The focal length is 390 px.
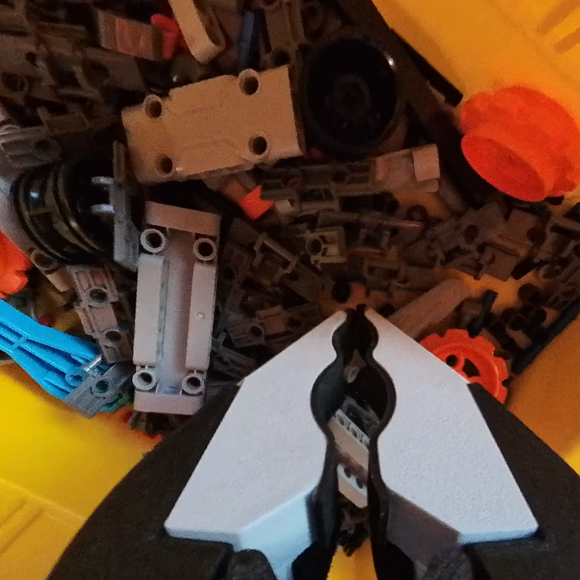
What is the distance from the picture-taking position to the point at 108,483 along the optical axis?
158mm

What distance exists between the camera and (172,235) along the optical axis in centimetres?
14.6

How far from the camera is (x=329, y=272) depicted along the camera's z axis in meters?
0.152

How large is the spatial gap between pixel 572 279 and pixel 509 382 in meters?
0.050

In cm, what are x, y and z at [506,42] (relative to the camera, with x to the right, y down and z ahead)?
(5.4, -6.0, 9.8)

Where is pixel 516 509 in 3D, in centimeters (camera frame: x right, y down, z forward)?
(3.8, 3.7, 5.7)

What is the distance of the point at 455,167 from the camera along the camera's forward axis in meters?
0.131

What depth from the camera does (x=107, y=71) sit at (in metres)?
0.140

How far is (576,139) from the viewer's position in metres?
0.099

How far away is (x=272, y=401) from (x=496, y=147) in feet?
0.320

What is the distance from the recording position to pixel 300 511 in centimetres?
6.5

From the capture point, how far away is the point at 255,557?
0.187 ft

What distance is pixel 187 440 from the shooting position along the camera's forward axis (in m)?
0.083

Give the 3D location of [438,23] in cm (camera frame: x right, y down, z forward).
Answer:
(4.1, -7.1, 11.2)
